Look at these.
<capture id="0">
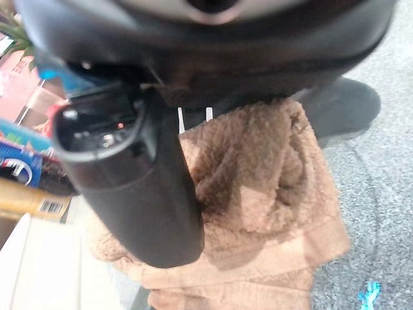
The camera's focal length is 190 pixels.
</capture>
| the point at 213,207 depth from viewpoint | 0.08 metres |
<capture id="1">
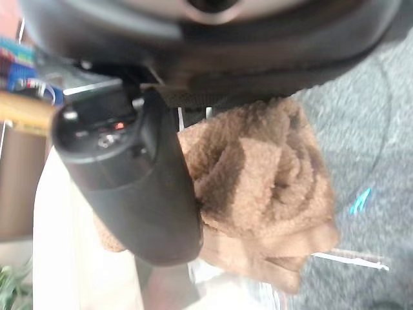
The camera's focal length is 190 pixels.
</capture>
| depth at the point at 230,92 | 0.07 metres |
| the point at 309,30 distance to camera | 0.04 metres |
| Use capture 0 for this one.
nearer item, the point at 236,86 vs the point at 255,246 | The point at 236,86 |
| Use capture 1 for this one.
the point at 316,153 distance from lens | 0.09 metres |
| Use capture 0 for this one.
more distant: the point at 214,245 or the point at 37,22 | The point at 214,245 |
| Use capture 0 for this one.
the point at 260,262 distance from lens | 0.10 metres |
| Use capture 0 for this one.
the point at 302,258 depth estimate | 0.10 metres |
